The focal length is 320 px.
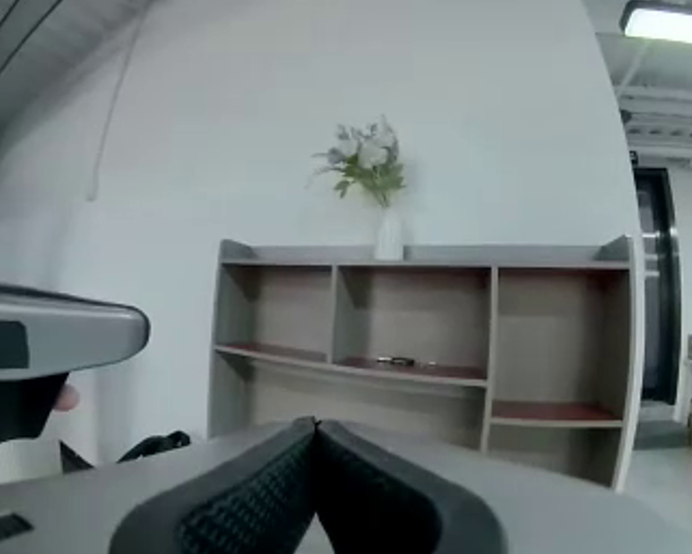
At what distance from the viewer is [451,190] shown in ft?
2.404

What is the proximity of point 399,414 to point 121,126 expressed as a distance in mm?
1627

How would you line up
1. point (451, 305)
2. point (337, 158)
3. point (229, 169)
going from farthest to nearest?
1. point (229, 169)
2. point (451, 305)
3. point (337, 158)

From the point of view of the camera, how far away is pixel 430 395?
0.712m

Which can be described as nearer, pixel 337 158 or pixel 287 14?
pixel 337 158

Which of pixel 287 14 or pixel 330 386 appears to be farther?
pixel 287 14

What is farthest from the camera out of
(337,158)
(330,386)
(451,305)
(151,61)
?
(151,61)

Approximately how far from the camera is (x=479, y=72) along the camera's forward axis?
0.730m

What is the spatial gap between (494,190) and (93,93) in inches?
82.99

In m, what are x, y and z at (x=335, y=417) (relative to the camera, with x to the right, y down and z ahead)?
(-0.023, 0.348, 0.779)

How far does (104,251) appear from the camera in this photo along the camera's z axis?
116.0cm

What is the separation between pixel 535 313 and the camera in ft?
2.158

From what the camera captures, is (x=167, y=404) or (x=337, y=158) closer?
(x=337, y=158)

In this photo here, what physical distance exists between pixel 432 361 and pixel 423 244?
26.4 centimetres

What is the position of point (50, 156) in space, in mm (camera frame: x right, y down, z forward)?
(-1860, -753, 1514)

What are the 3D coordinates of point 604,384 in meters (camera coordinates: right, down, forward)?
(0.527, 0.222, 0.564)

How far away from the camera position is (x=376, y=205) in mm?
791

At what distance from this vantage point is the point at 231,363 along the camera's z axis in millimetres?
817

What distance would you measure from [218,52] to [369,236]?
984mm

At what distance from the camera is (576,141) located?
64.6 cm

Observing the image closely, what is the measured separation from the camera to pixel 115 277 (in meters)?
1.113

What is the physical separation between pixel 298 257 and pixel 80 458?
4.781 ft

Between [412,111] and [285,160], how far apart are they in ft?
1.238
